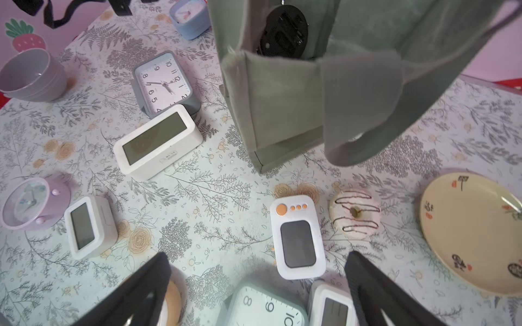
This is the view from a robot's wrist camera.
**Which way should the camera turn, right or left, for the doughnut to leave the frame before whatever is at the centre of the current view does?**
left

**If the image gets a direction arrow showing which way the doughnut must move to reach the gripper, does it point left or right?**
left

